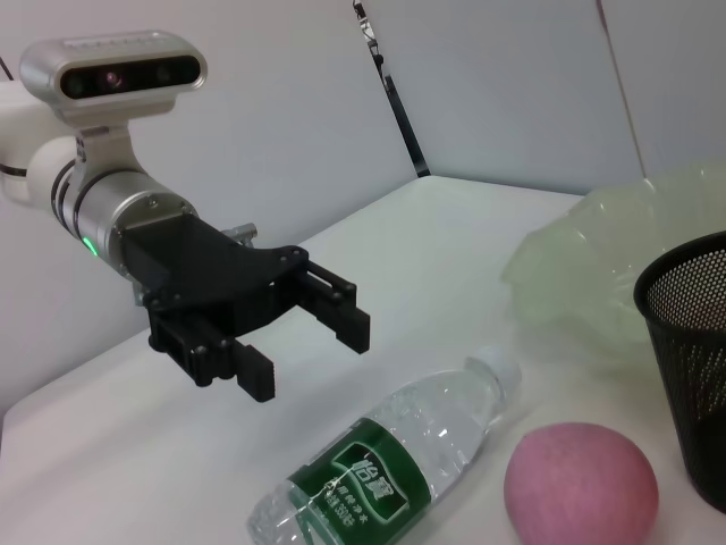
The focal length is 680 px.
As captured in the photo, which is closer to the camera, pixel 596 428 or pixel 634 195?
pixel 596 428

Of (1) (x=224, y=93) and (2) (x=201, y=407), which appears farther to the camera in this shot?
(1) (x=224, y=93)

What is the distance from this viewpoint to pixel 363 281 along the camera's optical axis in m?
0.714

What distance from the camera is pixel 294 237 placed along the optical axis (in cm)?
92.4

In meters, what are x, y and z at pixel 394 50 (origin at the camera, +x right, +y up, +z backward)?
(0.030, 0.282, -0.870)

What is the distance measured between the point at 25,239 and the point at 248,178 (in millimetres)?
267

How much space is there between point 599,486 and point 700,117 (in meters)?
0.344

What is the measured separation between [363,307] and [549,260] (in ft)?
0.710

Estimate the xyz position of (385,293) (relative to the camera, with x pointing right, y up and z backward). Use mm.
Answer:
(14, -19, -667)

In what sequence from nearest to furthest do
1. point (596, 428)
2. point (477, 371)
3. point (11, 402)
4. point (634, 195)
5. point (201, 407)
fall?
point (596, 428) < point (477, 371) < point (634, 195) < point (201, 407) < point (11, 402)

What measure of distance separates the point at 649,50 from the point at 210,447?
0.455 metres

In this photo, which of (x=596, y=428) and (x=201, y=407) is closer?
(x=596, y=428)

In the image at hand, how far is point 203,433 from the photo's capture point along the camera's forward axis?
56.3 centimetres

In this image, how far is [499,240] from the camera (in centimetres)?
67.0

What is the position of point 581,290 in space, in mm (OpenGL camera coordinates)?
(148, -11, -485)

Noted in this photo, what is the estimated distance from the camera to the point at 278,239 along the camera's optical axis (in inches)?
36.09

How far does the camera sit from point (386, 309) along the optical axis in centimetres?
63.2

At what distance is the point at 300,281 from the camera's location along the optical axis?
14.46 inches

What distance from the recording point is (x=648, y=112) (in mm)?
561

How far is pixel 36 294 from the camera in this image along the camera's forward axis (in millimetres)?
811

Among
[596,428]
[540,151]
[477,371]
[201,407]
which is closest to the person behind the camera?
[596,428]

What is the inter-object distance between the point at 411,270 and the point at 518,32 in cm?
24.7

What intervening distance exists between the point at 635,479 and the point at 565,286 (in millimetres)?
203
